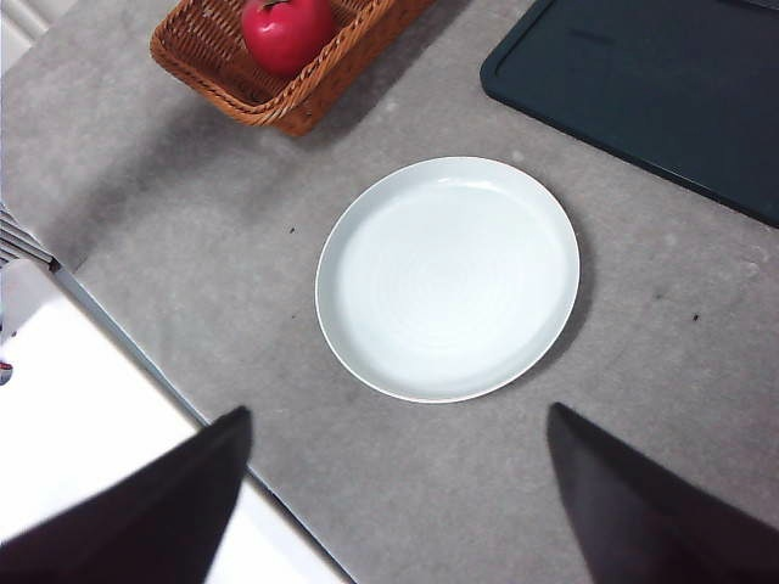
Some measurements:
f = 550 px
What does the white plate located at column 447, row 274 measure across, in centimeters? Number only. 18.5
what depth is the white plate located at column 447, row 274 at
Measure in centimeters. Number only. 39.3
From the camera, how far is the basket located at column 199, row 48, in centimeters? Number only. 52.8
